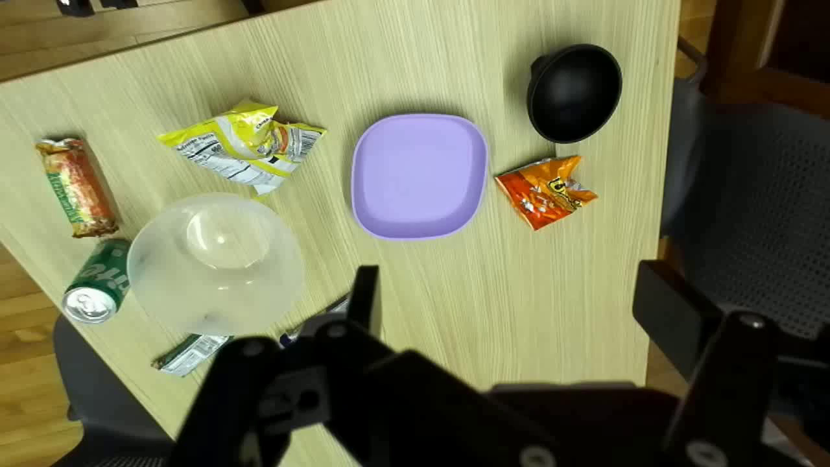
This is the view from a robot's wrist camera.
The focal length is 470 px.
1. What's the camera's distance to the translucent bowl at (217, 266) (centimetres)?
66.9 centimetres
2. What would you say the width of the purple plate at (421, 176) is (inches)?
7.4 inches
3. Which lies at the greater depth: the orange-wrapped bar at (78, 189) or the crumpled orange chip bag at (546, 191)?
the crumpled orange chip bag
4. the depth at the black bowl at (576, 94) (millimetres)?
629 millimetres
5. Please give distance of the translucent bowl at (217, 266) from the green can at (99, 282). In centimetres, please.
15.2 centimetres
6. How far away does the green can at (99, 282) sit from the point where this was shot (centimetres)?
53.9 centimetres
